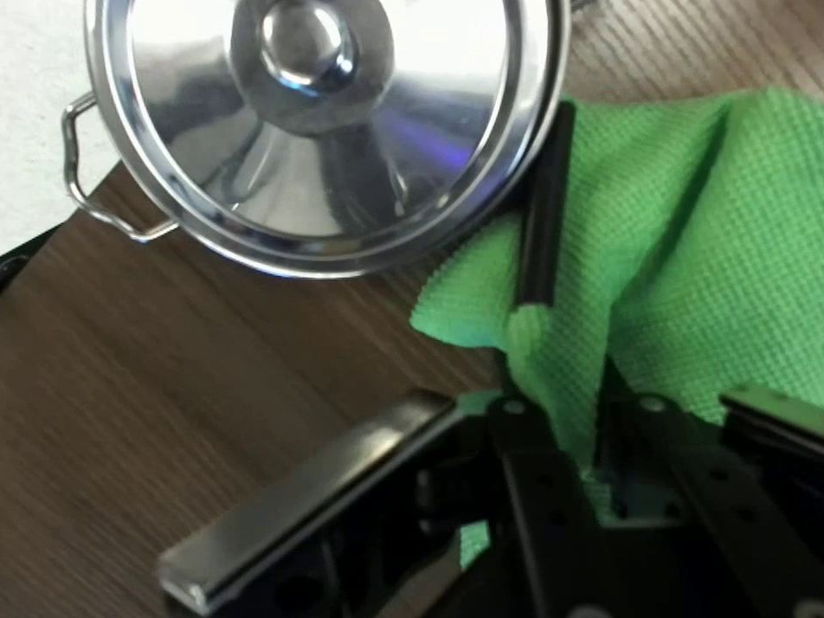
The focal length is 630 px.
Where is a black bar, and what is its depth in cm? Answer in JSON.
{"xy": [543, 215], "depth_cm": 13.8}
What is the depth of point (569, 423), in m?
0.142
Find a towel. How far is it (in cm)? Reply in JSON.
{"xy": [760, 259], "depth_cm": 14.5}
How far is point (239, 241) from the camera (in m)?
0.146
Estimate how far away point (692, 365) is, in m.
0.148
